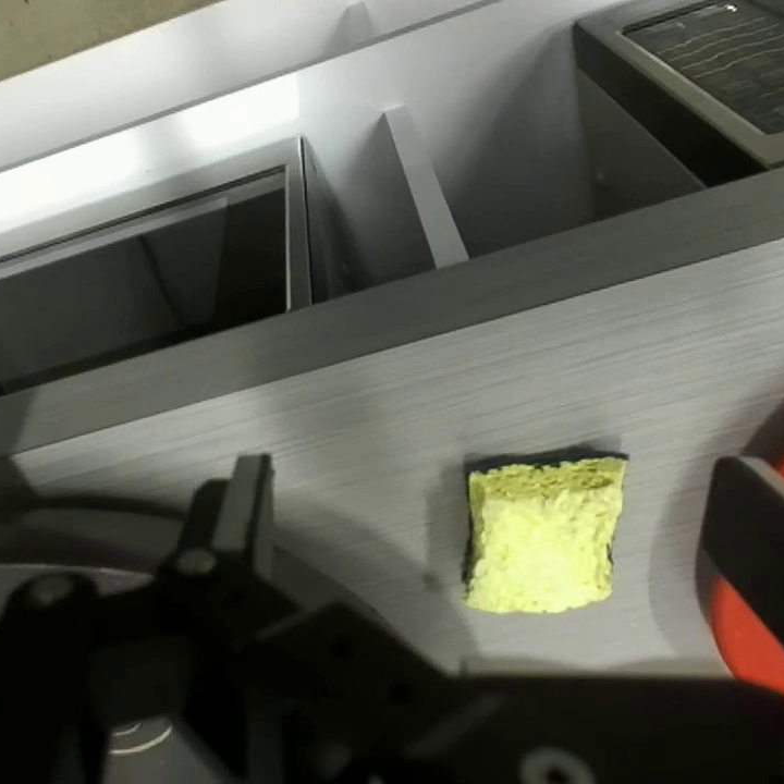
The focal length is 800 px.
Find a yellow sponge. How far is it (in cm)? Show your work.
Location: (544, 507)
Edge pixels: (471, 532), (612, 536)
Span in pixels = √((612 - 471)² + (536 - 532)²) = 141 px
True span ≈ 4.9 cm
Distance from the camera = focal length · true span / span in pixels = 800 · 4.9 / 141 = 27.8 cm
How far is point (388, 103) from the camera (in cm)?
62.4
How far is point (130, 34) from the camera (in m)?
0.98
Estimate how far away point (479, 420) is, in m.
0.26
